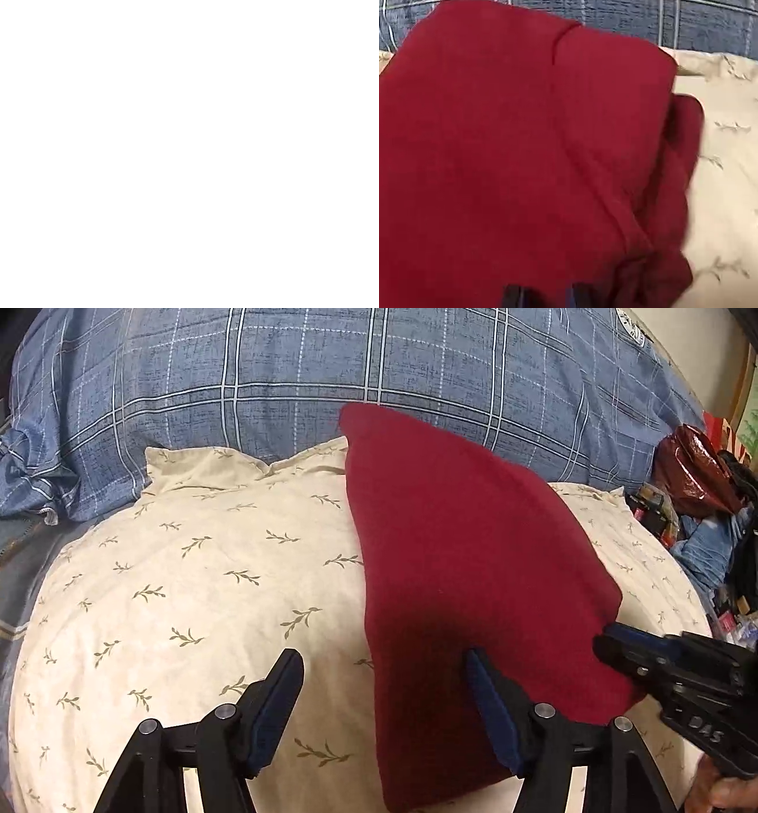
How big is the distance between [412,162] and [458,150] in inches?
0.91

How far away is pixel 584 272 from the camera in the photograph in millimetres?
125

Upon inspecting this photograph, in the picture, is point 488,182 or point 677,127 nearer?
point 488,182

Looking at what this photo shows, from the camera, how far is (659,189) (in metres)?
0.17

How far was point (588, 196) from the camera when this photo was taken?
5.66 inches

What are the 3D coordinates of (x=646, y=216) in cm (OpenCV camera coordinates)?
(3.5, 2.7, 15.4)

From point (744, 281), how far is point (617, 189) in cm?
7.5

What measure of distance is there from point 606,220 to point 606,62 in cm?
9.2

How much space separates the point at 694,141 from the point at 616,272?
4.37 inches

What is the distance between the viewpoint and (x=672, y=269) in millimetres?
144

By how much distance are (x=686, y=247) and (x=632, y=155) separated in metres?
0.05

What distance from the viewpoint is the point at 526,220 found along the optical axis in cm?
13.9

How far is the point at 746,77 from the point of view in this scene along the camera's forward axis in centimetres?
29.4

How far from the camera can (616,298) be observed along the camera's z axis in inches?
5.07

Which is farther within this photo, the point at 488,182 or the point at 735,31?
the point at 735,31

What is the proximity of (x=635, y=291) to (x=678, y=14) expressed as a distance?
258 mm

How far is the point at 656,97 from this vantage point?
179 mm

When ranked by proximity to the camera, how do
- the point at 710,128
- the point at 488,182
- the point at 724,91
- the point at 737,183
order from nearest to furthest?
the point at 488,182, the point at 737,183, the point at 710,128, the point at 724,91

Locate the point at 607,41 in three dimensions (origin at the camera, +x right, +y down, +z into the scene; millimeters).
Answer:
(24, -67, 206)

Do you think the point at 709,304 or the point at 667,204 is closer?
the point at 709,304

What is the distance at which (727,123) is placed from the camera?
23.3 centimetres

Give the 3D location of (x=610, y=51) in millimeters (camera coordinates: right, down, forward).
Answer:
(24, -59, 198)

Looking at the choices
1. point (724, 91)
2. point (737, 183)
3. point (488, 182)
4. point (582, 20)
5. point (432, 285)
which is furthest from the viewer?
point (582, 20)
